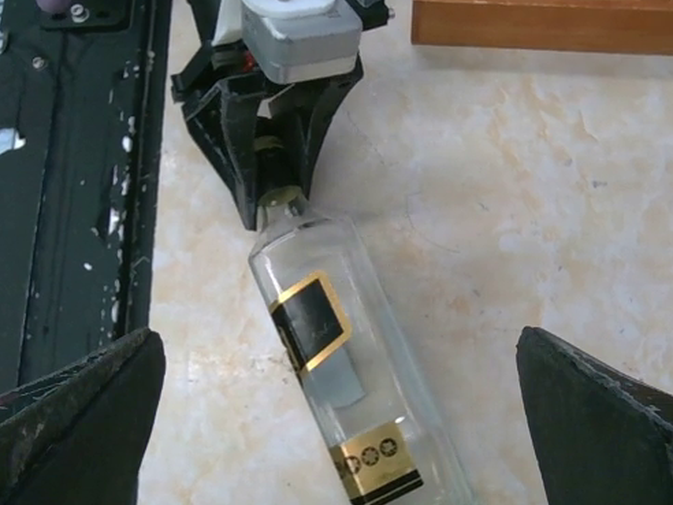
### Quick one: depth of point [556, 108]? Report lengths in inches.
Approx. 16.6 in.

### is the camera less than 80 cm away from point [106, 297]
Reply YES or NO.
YES.

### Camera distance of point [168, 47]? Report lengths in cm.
Approx. 46.7 cm.

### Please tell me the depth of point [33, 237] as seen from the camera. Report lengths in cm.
Approx. 42.1 cm.

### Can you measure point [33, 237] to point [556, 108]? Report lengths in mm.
Approx. 382 mm.

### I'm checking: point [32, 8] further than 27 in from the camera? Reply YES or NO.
NO.

